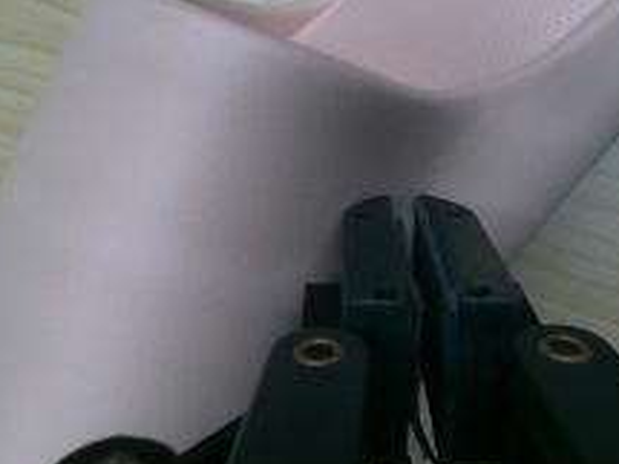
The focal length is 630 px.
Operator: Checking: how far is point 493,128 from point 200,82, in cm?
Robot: 5.6
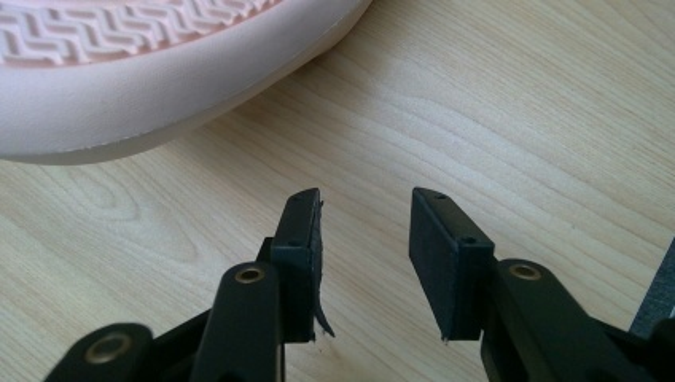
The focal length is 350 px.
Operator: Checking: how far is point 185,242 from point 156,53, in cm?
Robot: 11.1
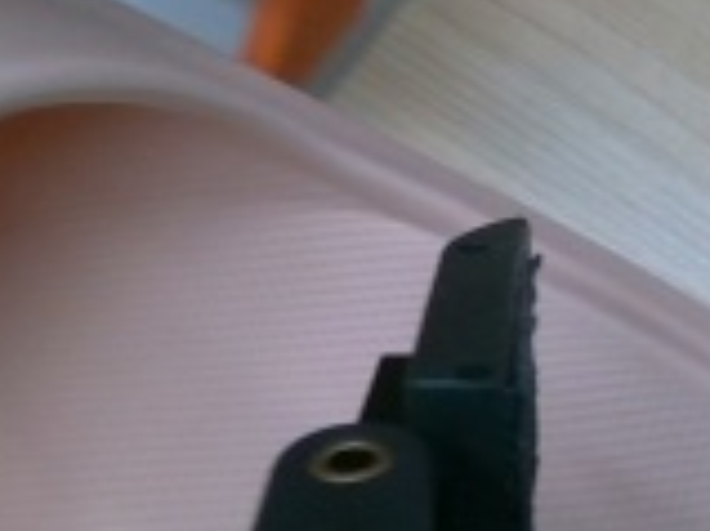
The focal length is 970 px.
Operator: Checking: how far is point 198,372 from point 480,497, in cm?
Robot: 11.3
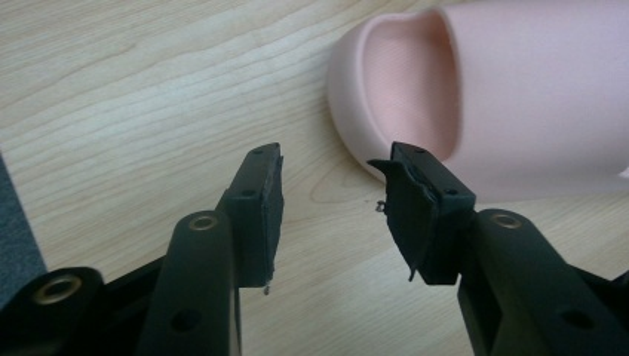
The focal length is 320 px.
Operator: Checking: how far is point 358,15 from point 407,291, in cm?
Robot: 17.8
